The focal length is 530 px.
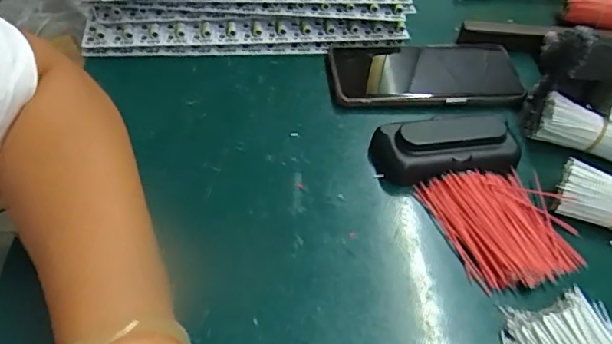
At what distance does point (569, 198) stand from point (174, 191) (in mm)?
269

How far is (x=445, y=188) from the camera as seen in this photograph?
0.38 metres

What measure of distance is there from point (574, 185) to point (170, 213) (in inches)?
10.73

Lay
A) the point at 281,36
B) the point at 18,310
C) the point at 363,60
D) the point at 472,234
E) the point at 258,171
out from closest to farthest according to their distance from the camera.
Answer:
1. the point at 18,310
2. the point at 472,234
3. the point at 258,171
4. the point at 281,36
5. the point at 363,60

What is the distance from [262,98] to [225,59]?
64 mm

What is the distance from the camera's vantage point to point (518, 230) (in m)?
0.35

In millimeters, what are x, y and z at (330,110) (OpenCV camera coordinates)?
(20, -51, 435)

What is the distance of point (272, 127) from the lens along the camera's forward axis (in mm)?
416

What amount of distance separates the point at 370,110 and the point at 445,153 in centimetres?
8.5

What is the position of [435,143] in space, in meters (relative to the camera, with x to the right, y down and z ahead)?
(0.093, -0.020, 0.380)

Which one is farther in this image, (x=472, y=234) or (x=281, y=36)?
(x=281, y=36)

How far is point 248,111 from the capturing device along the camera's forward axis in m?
0.43

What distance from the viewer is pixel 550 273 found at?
0.34m

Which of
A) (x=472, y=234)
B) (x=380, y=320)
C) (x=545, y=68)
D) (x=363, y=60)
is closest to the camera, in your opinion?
(x=380, y=320)

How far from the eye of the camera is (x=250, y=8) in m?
0.47

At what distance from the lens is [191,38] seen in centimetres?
46.3

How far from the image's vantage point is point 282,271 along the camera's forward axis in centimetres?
33.4

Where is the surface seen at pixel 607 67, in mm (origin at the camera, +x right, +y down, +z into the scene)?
(219, -76, 385)

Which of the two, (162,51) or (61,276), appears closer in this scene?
(61,276)

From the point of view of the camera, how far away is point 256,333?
0.30 meters

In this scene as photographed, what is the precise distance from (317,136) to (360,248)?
104 millimetres

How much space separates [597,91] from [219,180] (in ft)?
0.96

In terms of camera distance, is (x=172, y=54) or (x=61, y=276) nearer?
(x=61, y=276)
